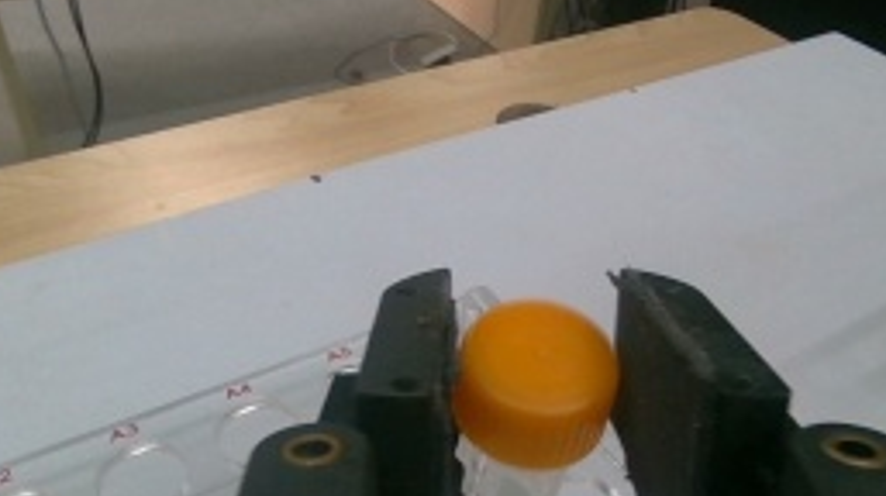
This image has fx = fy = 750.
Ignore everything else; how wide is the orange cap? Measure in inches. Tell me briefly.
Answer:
Edge to edge, the orange cap spans 0.7 in.
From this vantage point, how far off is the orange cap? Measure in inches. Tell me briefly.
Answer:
The orange cap lies at roughly 3.7 in from the camera.
